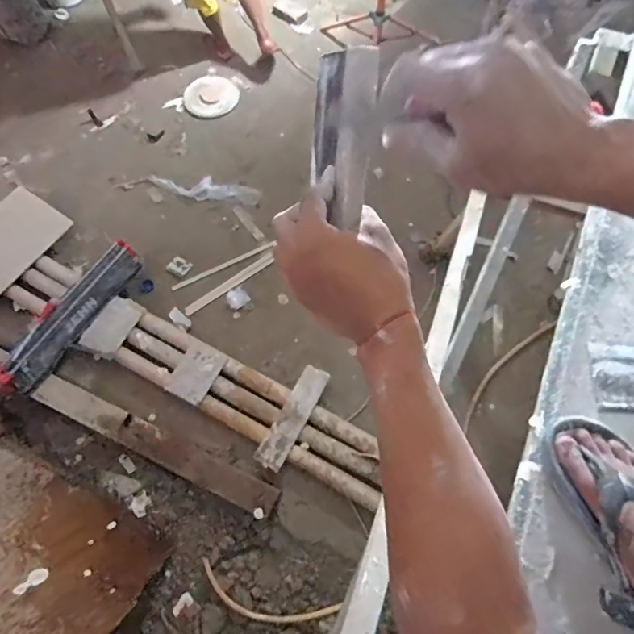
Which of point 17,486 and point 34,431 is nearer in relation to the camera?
point 17,486

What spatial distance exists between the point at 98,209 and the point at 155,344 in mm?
898

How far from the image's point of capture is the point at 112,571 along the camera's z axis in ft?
5.537

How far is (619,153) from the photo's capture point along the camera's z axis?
0.265 m

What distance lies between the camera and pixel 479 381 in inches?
80.78

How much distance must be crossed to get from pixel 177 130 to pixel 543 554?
2706mm

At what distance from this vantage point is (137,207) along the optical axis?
98.11 inches

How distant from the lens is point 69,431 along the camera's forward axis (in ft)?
7.177

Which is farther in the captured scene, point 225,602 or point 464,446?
point 225,602

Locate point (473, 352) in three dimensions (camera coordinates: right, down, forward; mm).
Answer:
(679, 152, 2066)

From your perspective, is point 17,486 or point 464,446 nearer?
point 464,446

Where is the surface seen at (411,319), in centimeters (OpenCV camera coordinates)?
(6.5, 0.2, 32.7)

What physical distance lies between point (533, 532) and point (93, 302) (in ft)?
6.466

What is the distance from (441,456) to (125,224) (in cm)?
246.6

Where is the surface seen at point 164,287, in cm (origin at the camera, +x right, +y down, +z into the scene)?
(-72.1, -13.9, 225.1)

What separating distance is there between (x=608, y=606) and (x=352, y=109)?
1.701 feet

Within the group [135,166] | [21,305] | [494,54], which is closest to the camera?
[494,54]

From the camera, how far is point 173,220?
8.069ft

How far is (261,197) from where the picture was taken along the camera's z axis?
2.480m

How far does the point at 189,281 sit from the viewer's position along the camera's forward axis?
2.217 meters

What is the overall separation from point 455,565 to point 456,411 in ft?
5.997

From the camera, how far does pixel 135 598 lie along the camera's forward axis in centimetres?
172.0

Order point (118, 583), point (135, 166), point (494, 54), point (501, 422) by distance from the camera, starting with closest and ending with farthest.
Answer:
point (494, 54), point (118, 583), point (501, 422), point (135, 166)
